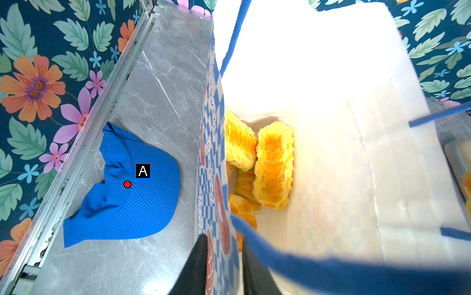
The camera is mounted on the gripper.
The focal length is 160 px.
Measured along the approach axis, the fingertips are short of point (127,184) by 6.9 inches.
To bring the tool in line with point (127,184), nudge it left.
